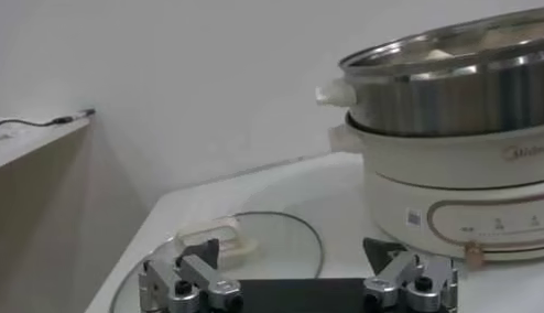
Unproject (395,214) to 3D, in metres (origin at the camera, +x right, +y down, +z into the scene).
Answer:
(0.139, 0.065, 0.409)

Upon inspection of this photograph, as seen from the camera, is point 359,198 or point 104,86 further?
point 104,86

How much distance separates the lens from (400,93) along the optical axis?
0.347 meters

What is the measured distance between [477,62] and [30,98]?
0.839 meters

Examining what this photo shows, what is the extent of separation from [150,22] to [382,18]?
462 millimetres

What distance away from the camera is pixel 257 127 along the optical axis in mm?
793

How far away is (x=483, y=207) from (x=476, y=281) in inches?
2.98

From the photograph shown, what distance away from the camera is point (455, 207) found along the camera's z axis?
0.351 m

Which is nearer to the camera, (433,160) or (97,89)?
(433,160)

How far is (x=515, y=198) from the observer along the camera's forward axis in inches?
12.85

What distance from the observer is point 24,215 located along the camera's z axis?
86.5 centimetres

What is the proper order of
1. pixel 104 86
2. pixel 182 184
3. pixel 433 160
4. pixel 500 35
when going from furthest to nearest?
1. pixel 182 184
2. pixel 104 86
3. pixel 500 35
4. pixel 433 160

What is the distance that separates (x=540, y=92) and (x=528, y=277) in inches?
6.85

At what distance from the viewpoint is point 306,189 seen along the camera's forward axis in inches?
26.23

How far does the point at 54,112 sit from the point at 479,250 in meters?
0.824

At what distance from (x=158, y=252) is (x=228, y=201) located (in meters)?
0.175

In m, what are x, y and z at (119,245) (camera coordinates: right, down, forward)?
(-0.378, 0.219, 0.889)

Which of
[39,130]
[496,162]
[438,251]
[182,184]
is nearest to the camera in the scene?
[496,162]

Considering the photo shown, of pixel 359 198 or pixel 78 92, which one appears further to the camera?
pixel 78 92

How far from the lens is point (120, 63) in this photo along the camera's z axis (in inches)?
29.58

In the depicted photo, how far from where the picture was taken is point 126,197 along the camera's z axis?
2.781 ft

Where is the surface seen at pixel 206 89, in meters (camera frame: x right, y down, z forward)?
(-0.139, -0.140, 0.768)

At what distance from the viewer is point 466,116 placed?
319 mm
